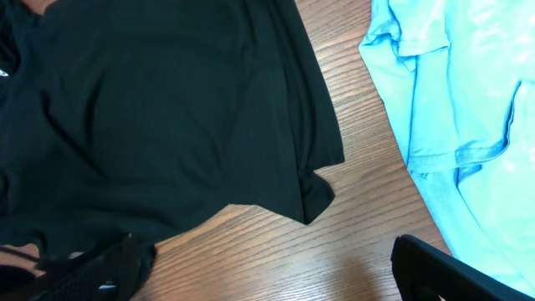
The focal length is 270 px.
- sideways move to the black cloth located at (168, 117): Left by 13.9 centimetres.
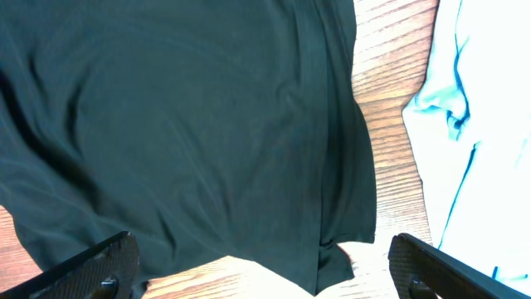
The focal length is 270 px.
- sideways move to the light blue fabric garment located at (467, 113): Right by 16.2 centimetres.
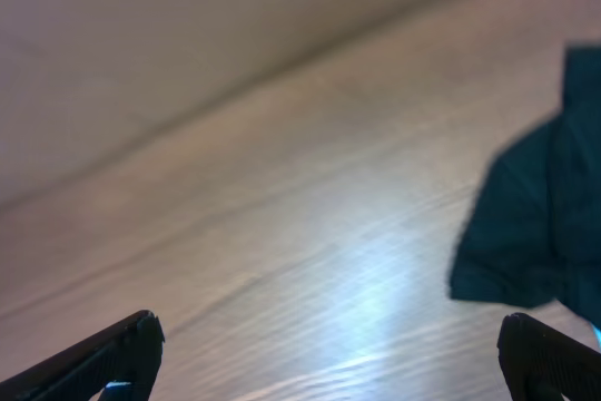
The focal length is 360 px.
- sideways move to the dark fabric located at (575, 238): Right by 24.5 centimetres.
